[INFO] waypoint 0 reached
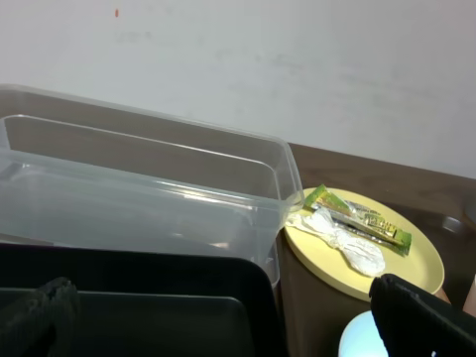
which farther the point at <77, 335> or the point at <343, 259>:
point at <343, 259>
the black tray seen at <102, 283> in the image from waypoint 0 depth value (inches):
10
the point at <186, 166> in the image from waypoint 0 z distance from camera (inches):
16
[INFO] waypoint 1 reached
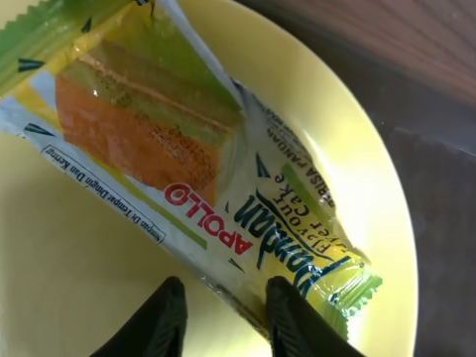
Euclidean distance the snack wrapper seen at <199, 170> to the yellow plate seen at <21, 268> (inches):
2
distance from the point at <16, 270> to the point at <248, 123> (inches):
3
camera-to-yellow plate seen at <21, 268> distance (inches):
3
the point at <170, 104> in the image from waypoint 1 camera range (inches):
3
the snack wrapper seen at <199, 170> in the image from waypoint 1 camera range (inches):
3
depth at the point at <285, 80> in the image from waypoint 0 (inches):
22
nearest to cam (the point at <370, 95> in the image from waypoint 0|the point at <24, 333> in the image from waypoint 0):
point at <24, 333> in the image from waypoint 0
